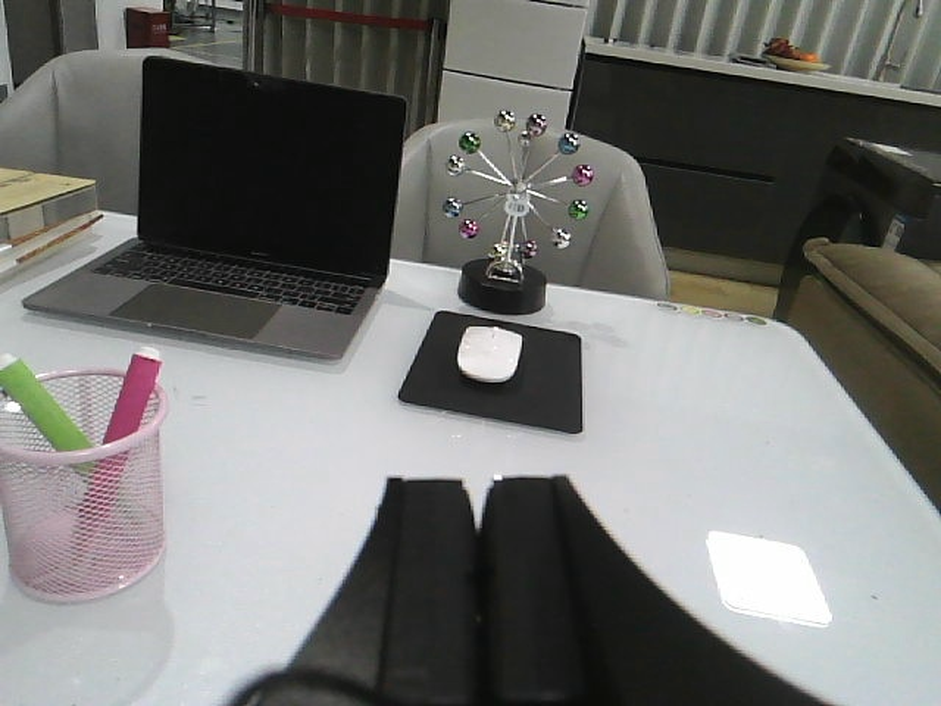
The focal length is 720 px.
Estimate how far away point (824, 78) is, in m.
3.093
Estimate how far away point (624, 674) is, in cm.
7.3
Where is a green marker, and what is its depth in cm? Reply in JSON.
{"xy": [44, 411], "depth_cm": 38.9}
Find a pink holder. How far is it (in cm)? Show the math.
Position in the image: (83, 511)
Edge pixels: (83, 371), (83, 599)
Span in the image = 599 - 371 = 228 px
Real span ~ 12.6 cm
Depth = focal length * real span / span in the image = 720 * 12.6 / 228 = 39.8 cm
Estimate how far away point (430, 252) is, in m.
1.100
